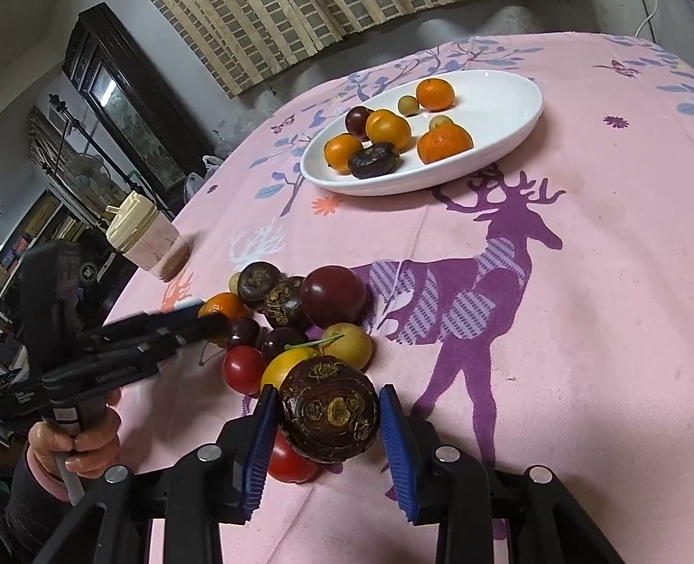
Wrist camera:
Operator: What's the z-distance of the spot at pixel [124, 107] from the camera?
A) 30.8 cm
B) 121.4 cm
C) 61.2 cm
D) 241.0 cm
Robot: B) 121.4 cm
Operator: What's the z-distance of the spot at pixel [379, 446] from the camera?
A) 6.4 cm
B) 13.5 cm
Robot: B) 13.5 cm
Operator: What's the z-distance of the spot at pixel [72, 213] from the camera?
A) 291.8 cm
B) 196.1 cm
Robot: A) 291.8 cm
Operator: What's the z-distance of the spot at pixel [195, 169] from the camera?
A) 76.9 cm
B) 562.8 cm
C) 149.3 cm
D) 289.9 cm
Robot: C) 149.3 cm
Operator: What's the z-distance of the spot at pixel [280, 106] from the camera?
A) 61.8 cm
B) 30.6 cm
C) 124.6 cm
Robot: C) 124.6 cm
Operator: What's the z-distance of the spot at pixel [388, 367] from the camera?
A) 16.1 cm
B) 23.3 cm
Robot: A) 16.1 cm
